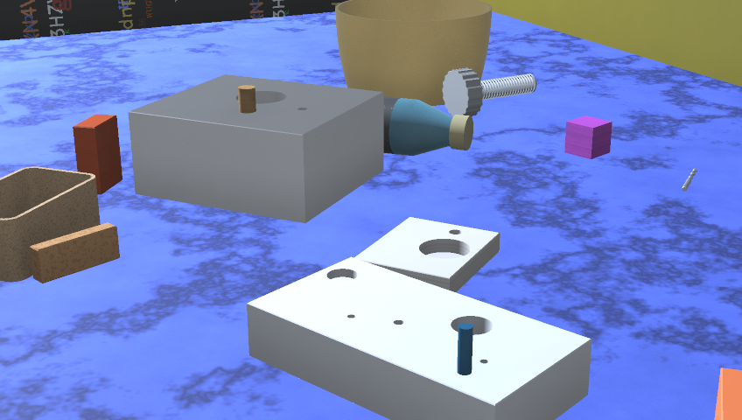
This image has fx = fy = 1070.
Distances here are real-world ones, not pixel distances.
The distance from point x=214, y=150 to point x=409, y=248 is 18.7 cm.
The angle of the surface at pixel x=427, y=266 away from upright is 90°.
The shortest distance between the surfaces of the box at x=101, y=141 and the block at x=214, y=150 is 2.5 cm.
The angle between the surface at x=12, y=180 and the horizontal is 89°.
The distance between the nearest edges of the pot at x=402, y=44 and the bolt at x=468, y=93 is 1.7 cm.
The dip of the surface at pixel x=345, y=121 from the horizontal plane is 90°.
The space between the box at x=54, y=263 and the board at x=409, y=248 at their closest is 16.3 cm.
